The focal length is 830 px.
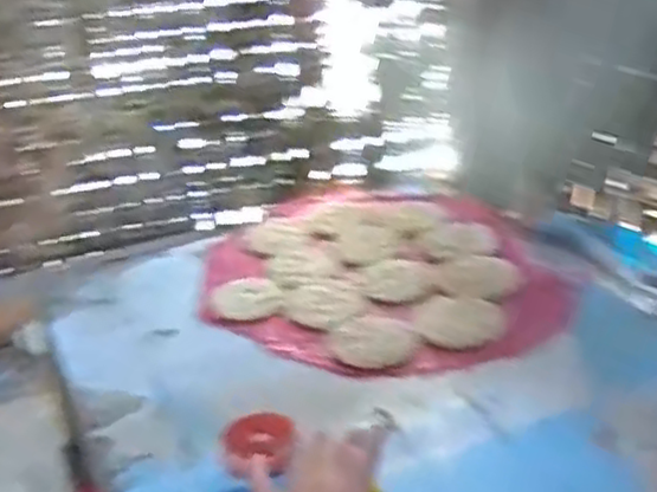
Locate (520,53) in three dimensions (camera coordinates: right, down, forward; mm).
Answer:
(284, -287, 1262)

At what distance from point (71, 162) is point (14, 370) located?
1.009 feet

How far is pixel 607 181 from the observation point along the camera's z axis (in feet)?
3.963

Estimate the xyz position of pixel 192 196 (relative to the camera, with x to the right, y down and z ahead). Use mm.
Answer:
(-212, -76, 1271)

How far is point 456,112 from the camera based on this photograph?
52.48 inches

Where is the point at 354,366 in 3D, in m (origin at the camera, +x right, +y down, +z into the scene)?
(0.023, 0.110, 0.768)

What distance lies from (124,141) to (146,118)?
4.9cm

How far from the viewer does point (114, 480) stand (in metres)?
0.664

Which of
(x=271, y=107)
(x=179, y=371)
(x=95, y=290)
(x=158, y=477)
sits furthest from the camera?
(x=271, y=107)

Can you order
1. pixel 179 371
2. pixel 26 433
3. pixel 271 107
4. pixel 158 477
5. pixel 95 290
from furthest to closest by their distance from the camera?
1. pixel 271 107
2. pixel 26 433
3. pixel 95 290
4. pixel 179 371
5. pixel 158 477

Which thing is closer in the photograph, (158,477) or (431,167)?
(158,477)

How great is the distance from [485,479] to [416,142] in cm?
78.1

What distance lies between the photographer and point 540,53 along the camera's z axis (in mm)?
1246

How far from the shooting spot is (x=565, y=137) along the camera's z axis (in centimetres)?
125.4

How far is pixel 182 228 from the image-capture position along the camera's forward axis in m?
1.273

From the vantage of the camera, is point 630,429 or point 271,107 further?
point 271,107

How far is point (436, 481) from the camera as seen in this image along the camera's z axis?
0.641 metres

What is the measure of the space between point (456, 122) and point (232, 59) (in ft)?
1.209

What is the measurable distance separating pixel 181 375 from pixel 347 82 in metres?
0.664

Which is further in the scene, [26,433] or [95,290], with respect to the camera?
[26,433]

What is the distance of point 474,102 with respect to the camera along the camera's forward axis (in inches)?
51.82

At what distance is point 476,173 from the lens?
1345mm

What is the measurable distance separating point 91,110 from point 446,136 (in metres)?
0.558
